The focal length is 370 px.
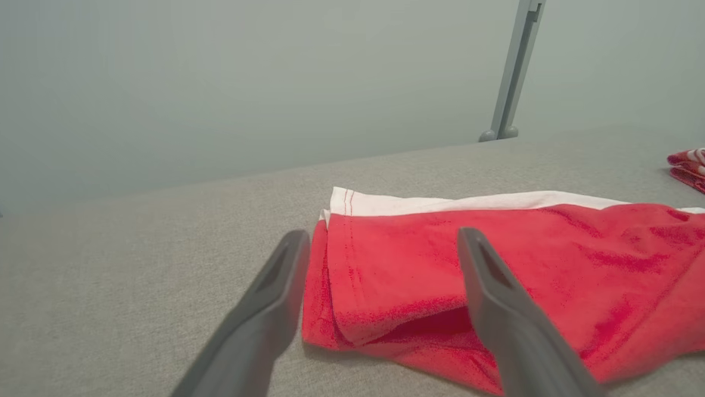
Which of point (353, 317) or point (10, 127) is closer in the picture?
point (353, 317)

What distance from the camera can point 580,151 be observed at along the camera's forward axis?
0.44 meters

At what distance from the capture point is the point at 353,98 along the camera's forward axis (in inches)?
26.55

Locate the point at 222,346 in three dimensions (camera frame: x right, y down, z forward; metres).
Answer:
(-0.024, 0.027, 0.071)

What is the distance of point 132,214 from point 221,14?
1.096ft

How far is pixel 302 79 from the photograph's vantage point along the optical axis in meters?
0.63

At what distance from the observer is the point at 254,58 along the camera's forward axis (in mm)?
584

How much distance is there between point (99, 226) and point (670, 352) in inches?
16.00

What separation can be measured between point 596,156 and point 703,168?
0.352 ft

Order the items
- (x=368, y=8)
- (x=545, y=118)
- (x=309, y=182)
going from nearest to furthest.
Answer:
1. (x=309, y=182)
2. (x=368, y=8)
3. (x=545, y=118)

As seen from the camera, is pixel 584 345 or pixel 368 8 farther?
pixel 368 8

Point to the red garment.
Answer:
(530, 282)

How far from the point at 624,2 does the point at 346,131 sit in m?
0.68

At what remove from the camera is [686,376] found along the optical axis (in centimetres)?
19.8

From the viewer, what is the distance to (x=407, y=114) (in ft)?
2.39

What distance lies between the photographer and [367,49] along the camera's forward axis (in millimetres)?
633

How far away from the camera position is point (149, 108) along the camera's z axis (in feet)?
1.89

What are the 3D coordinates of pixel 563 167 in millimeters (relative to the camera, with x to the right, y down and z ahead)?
(238, -34, 401)
